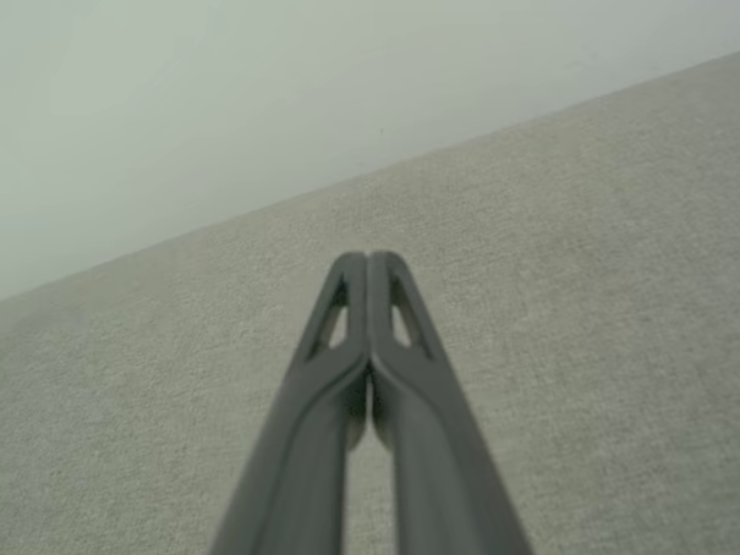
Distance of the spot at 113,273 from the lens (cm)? 51.1 centimetres
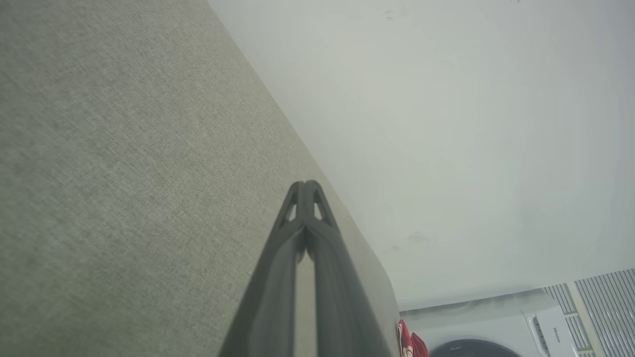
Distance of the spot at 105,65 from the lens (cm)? 16.5 centimetres
